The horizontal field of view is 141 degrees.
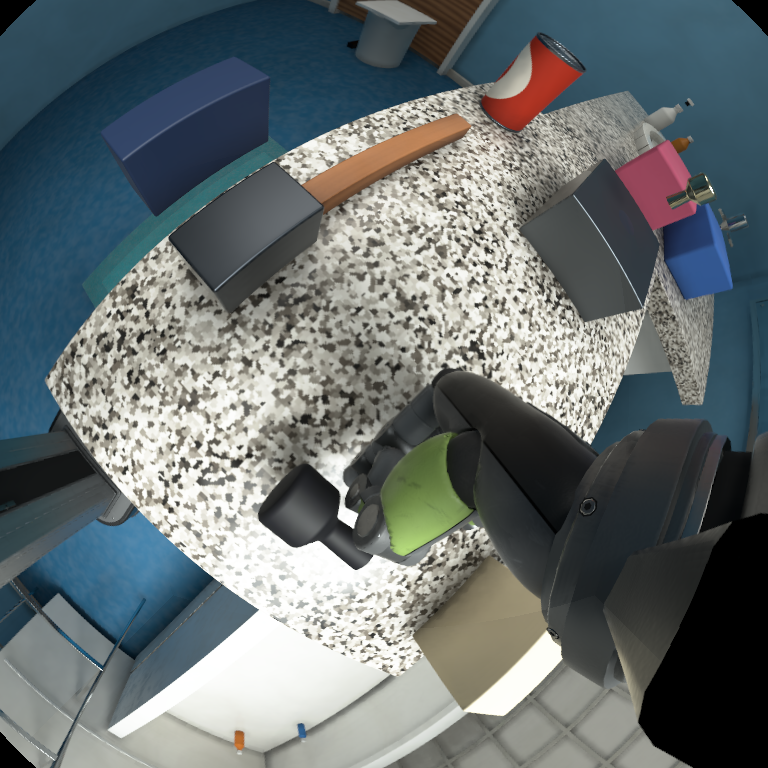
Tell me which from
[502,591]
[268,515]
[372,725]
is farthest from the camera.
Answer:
[372,725]

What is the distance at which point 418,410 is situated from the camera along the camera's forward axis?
142 millimetres

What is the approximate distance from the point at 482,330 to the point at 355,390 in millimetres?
112

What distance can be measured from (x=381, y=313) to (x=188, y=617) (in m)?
1.230

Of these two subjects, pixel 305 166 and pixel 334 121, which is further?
pixel 334 121

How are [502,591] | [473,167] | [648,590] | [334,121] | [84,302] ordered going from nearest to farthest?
[648,590] → [502,591] → [473,167] → [84,302] → [334,121]

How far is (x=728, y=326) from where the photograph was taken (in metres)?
0.916

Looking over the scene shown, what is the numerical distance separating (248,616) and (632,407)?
5.992ft

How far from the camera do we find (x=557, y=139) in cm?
30.3

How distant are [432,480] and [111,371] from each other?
0.700 ft

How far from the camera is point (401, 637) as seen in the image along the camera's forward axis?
205 mm

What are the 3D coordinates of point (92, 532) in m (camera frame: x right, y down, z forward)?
(-1.154, 0.588, 0.748)

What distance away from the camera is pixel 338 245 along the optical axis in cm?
20.5

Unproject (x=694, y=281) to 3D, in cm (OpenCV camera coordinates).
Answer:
(57.5, -19.0, 35.0)

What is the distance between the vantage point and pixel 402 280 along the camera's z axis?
0.218 metres

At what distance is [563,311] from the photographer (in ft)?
0.880

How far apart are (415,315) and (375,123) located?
195 mm

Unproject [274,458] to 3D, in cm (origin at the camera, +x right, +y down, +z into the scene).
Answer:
(-7.0, 4.8, 18.7)

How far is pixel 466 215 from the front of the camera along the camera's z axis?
0.240 m

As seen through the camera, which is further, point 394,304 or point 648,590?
point 394,304

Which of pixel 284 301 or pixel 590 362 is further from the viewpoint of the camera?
pixel 590 362

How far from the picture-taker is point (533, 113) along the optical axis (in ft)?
0.768

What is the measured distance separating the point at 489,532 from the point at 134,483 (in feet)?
0.708
